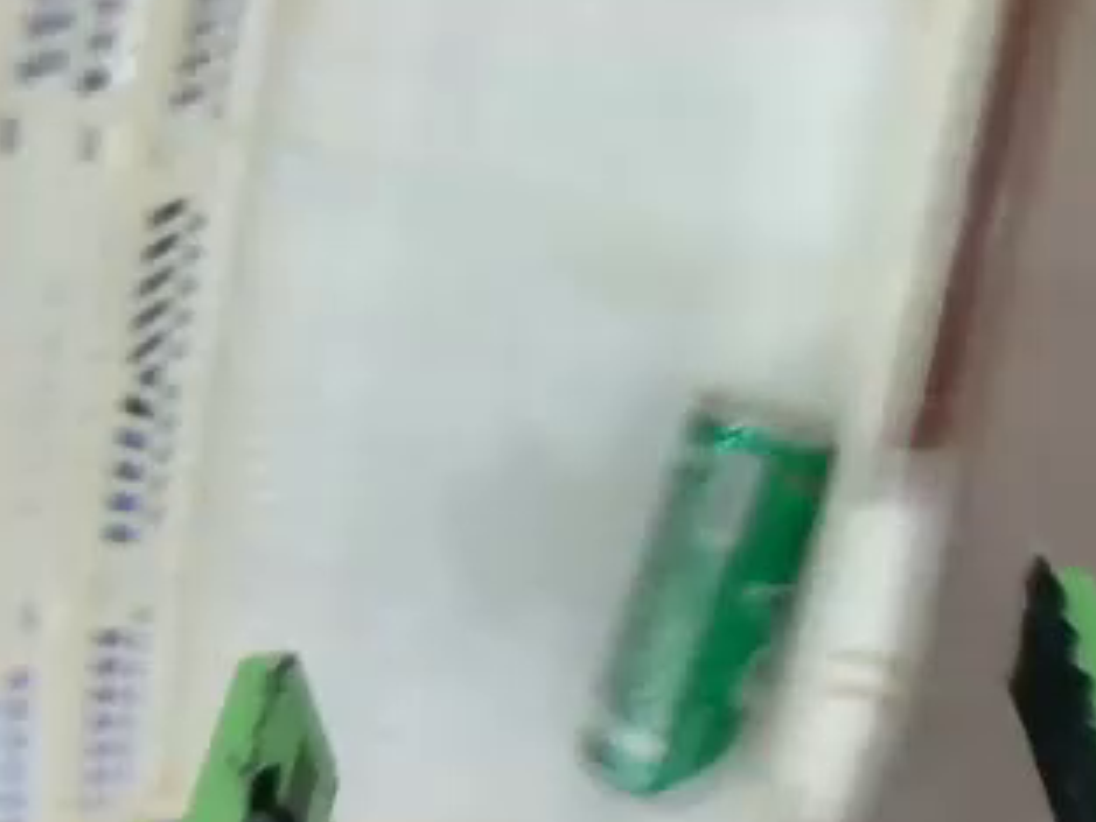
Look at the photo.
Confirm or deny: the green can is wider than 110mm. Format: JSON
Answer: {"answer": false}
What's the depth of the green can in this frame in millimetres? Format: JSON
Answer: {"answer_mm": 395}
